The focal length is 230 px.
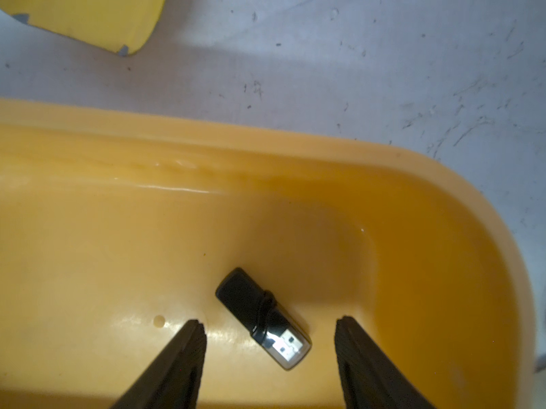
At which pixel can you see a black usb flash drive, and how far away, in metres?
[257,312], 0.113 metres

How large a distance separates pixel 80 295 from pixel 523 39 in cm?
26.8

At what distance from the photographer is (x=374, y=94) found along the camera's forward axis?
0.400 ft

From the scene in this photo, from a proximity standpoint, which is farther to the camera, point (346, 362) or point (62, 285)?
point (62, 285)

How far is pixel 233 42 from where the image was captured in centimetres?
11.6

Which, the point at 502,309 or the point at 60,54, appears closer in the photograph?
the point at 502,309

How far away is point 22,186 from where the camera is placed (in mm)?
112

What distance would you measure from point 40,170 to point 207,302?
0.104 meters

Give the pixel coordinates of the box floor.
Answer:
[87, 230]

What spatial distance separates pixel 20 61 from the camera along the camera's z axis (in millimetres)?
110

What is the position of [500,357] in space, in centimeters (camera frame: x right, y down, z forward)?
(6.6, 4.1, 6.8)

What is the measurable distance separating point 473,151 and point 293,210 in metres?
0.104

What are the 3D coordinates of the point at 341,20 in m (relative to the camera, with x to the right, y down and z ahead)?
(0.035, -0.089, 0.118)

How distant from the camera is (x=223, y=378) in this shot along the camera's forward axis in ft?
0.409

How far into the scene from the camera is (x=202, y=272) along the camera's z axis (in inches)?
4.74

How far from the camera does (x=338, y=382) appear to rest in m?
0.129

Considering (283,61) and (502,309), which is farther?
(283,61)

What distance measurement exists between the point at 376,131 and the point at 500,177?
2.94 inches

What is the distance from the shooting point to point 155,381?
0.207ft
